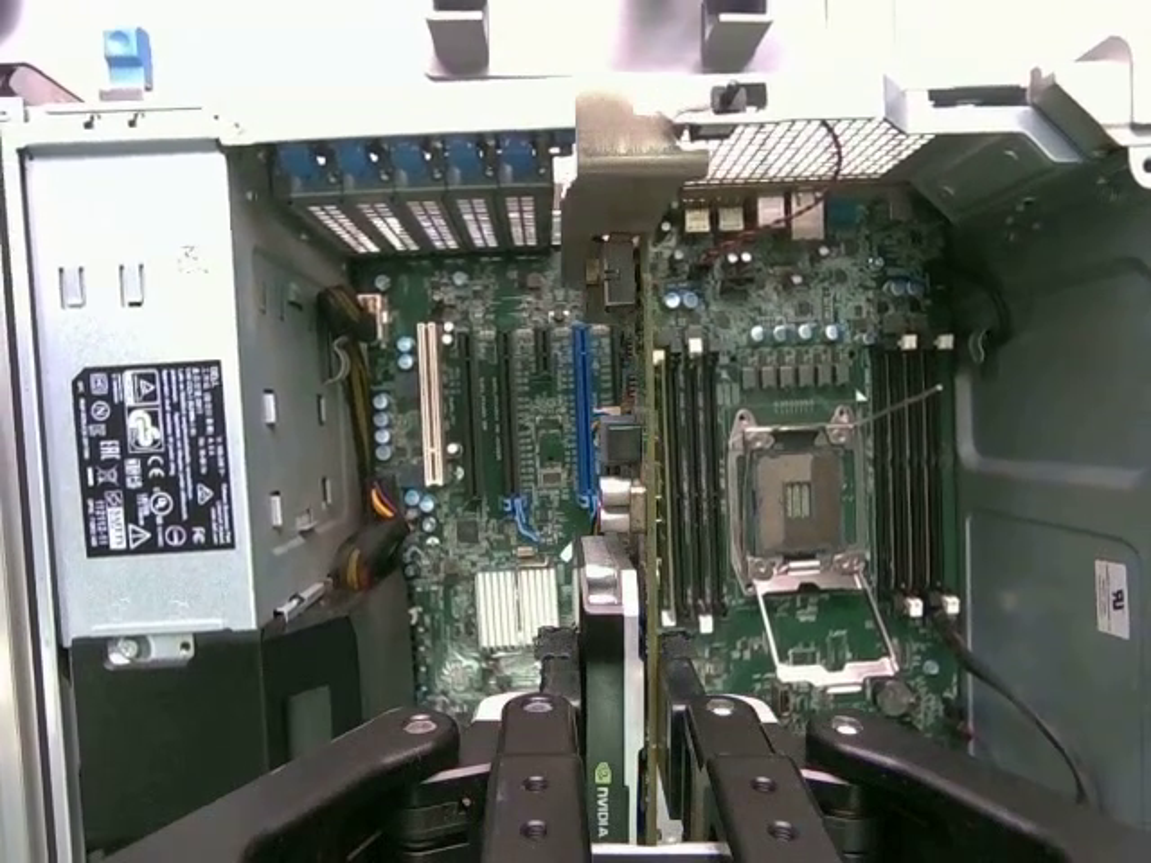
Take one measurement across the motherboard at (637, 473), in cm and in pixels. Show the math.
Real size ≈ 30.9 cm
Endpoints: (389, 482), (949, 463)
Size in pixels = √((949 − 389)² + (482 − 463)²) = 560 px
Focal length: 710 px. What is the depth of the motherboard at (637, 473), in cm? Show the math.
Distance from the camera = focal length × real size / size in pixels = 710 × 30.9 / 560 = 39.2 cm
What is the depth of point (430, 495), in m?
0.380
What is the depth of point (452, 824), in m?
0.100
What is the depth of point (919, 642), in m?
0.396
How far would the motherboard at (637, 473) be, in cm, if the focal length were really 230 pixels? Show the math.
Distance from the camera = focal length × real size / size in pixels = 230 × 30.9 / 560 = 12.7 cm
